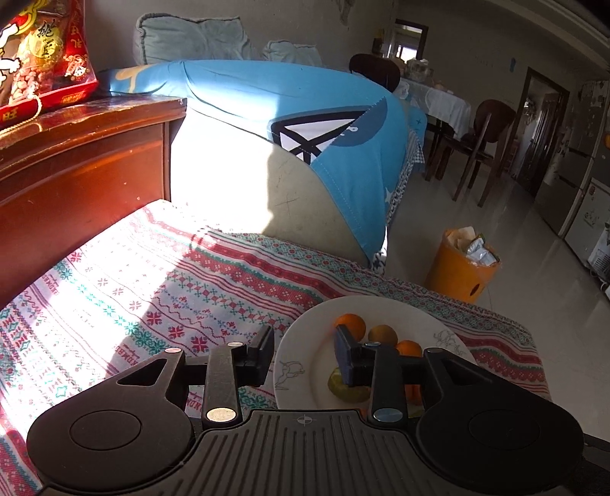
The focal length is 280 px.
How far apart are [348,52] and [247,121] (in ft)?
6.596

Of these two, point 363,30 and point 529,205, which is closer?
point 363,30

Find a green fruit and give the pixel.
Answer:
(344,388)

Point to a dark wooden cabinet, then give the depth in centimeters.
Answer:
(75, 152), 21.5 centimeters

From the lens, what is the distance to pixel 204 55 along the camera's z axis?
530 mm

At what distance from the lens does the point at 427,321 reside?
0.956 feet

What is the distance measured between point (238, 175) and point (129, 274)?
0.189 m

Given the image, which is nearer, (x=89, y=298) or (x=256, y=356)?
(x=256, y=356)

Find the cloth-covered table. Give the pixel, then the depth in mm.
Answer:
[151, 286], 270 mm

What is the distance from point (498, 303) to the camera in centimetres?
96.2

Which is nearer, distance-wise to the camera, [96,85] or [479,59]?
[96,85]

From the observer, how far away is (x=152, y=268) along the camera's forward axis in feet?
0.953

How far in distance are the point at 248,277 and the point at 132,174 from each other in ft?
0.709

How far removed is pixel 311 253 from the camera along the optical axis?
1.167 ft

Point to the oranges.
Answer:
(352, 324)

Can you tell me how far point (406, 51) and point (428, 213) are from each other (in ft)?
11.517

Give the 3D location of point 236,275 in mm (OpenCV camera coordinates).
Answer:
(-77, 13, 312)

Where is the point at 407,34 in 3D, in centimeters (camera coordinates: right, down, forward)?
(155.8, -352.9, 310.9)

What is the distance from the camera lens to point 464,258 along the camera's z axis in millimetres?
649

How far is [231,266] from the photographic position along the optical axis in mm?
319

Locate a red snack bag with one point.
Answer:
(42,58)

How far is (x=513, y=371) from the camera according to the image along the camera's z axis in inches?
10.17
